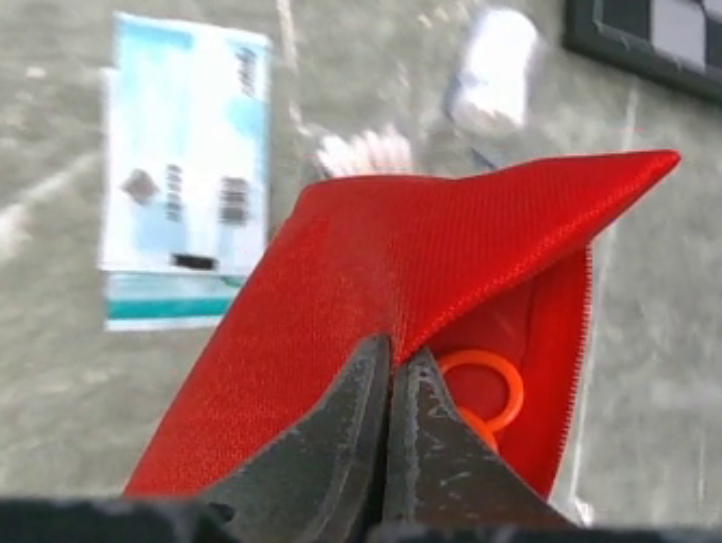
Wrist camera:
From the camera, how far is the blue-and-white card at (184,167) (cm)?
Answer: 33.0 cm or so.
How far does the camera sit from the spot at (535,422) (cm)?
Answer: About 21.8 cm.
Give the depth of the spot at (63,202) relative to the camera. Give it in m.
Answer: 0.317 m or so.
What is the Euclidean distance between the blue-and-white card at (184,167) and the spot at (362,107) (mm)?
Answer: ~87 mm
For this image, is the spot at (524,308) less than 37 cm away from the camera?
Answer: yes
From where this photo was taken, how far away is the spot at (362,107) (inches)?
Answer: Somewhere near 14.7 in.
